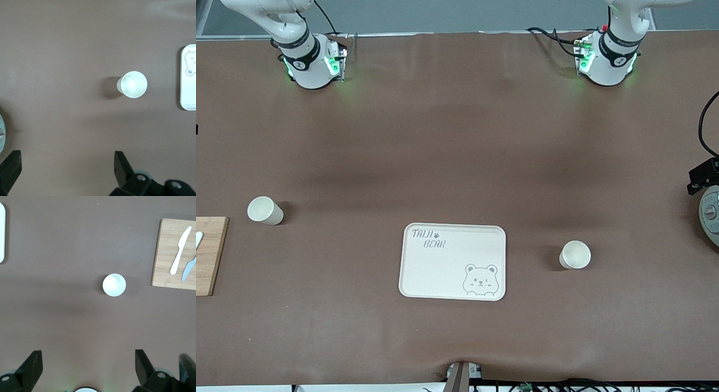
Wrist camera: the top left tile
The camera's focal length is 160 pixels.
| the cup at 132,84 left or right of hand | right |
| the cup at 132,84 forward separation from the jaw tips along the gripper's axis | 363 mm |
